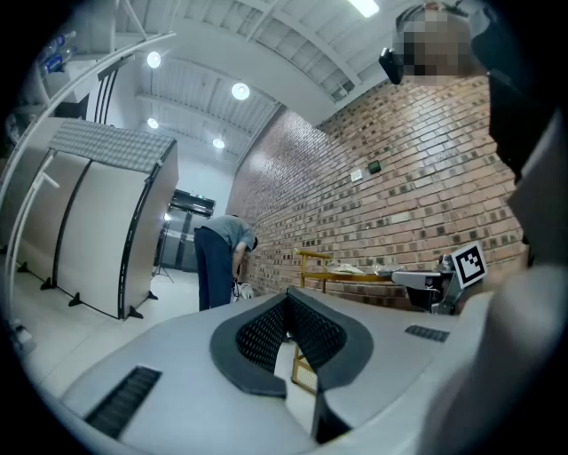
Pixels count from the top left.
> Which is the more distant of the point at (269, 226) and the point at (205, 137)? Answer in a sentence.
Of the pair the point at (269, 226) and the point at (205, 137), the one farther out is the point at (205, 137).
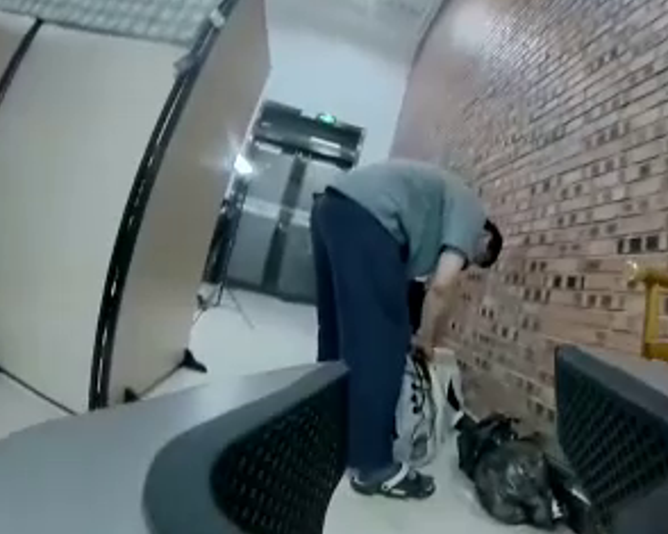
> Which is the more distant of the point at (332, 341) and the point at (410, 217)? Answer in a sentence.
Of the pair the point at (332, 341) and the point at (410, 217), the one farther out is the point at (332, 341).
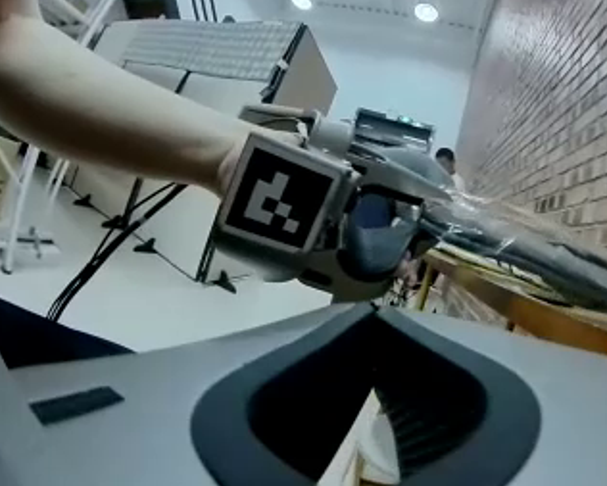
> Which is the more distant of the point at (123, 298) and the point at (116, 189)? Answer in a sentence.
Of the pair the point at (123, 298) and the point at (116, 189), the one farther out is the point at (116, 189).
